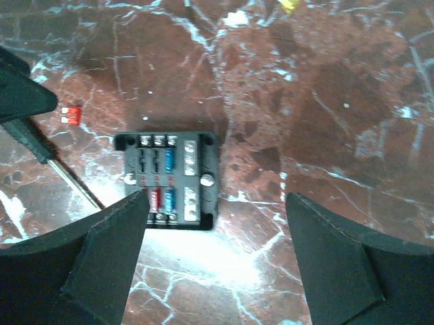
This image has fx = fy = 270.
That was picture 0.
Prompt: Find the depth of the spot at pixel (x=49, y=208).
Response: 27.1 cm

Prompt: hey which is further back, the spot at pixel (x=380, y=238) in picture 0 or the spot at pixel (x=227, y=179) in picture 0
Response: the spot at pixel (x=227, y=179) in picture 0

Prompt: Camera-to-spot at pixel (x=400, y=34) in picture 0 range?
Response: 22.7 cm

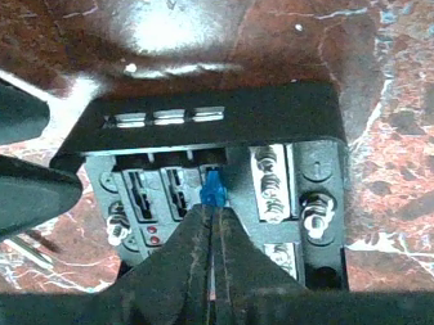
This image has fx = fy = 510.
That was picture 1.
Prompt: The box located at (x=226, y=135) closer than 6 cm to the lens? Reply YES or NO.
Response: NO

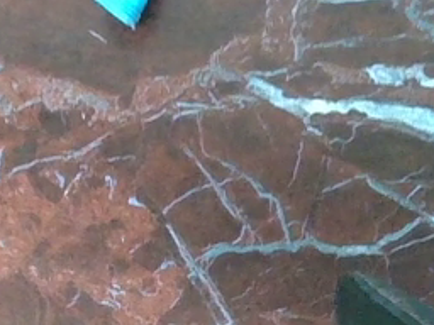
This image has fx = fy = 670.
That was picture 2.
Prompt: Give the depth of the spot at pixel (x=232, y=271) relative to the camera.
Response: 24.3 cm

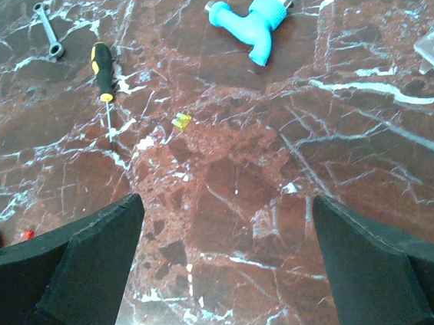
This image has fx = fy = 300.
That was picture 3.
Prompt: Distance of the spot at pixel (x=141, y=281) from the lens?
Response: 29.4 cm

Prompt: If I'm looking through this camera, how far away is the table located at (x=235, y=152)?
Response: 30.5 cm

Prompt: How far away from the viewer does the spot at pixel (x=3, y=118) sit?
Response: 44.9 cm

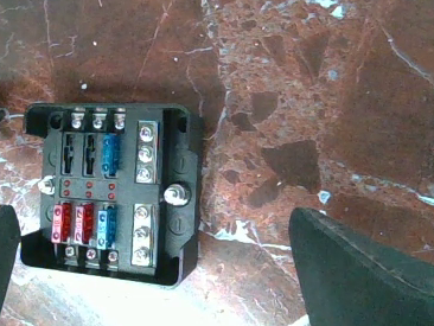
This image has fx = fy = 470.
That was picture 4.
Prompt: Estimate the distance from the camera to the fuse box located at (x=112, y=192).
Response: 22.6 cm

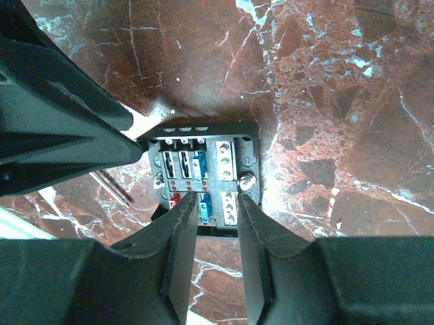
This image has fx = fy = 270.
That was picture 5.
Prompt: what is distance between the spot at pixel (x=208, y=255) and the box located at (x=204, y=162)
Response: 11.6 cm

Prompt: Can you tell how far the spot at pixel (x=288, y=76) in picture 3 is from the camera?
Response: 31.5 cm

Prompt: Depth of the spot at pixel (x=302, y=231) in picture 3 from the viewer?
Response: 25.9 cm

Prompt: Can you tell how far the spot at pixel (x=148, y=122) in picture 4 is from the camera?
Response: 22.2 cm

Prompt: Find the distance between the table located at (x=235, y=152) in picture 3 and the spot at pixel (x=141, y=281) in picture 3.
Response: 15.6 cm

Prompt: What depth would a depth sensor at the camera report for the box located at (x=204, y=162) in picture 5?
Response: 19.0 cm

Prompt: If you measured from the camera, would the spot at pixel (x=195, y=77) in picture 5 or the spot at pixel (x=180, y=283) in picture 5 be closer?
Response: the spot at pixel (x=180, y=283) in picture 5

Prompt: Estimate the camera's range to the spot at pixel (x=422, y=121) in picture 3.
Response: 25.5 cm

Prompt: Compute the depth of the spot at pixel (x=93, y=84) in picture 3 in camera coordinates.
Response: 40.8 cm

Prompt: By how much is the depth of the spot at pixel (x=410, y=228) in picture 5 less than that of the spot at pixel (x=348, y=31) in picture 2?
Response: 6.4 cm

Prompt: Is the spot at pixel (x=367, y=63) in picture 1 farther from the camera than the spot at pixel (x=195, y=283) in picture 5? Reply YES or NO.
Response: NO

